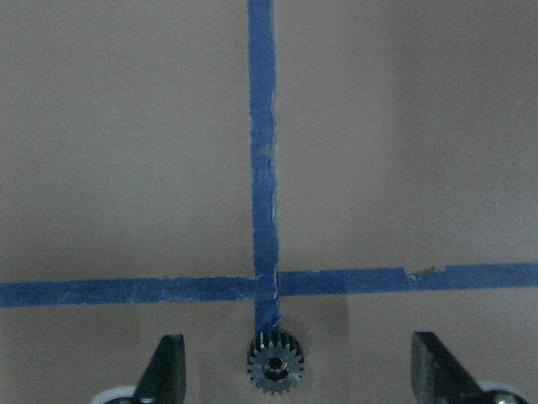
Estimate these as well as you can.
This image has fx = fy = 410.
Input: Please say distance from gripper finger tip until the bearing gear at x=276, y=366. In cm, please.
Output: 1.1cm
